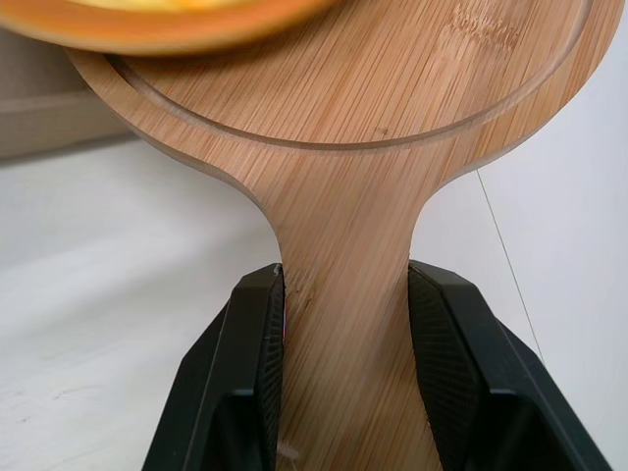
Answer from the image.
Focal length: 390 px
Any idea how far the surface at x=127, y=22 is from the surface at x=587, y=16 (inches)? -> 5.5
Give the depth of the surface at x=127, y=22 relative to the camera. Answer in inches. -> 3.8
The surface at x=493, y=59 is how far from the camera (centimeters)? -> 11.6
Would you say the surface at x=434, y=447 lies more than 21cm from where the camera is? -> No
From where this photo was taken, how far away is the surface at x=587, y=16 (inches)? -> 4.8
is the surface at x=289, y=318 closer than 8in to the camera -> Yes
